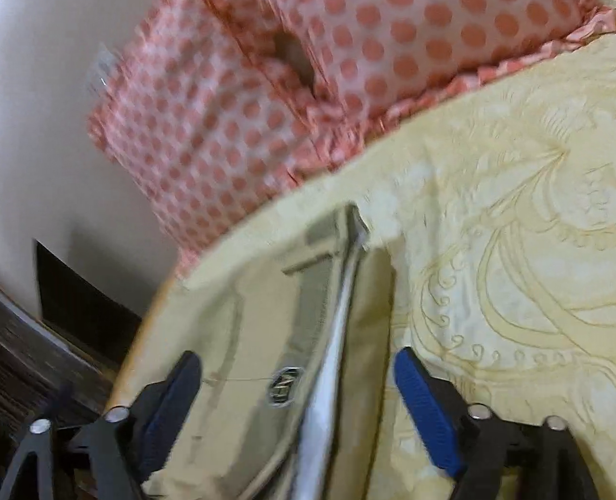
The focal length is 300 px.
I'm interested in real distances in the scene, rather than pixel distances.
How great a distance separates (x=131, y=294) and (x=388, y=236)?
49.76 inches

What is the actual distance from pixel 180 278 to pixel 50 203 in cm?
78.2

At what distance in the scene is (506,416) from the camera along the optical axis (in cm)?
7.5

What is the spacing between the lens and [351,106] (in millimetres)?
343

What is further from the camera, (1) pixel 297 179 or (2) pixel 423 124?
(1) pixel 297 179

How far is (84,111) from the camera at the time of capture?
1.800 ft

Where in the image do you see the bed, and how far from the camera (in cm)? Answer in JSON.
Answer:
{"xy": [539, 250], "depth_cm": 10.5}

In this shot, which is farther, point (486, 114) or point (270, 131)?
point (270, 131)

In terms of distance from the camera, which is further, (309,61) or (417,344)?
(309,61)

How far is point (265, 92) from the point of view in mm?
389

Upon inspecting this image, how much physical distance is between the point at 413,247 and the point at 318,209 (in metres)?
0.16

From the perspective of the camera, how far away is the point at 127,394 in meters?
0.42

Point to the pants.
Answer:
(298, 370)

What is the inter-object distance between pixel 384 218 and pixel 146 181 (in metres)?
0.53

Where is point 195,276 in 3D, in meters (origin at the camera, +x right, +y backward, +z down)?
(-0.210, -0.529, 0.047)

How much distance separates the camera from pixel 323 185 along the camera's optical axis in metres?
0.34

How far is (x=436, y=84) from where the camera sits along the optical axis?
26.8cm

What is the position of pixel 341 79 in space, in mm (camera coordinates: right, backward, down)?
(42, -323, -211)

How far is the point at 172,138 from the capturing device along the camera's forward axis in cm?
45.8
